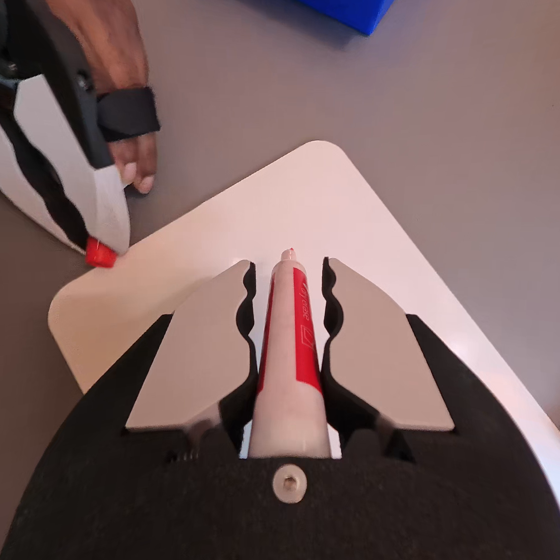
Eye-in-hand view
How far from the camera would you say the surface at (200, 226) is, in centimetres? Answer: around 20.5 cm
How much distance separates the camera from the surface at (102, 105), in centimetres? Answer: around 14.7 cm
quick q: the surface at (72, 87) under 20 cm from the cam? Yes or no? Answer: yes
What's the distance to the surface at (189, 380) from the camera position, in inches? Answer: around 2.9 in
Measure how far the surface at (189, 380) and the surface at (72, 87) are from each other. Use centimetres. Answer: around 14.0 cm
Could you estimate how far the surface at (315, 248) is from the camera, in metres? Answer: around 0.201 m
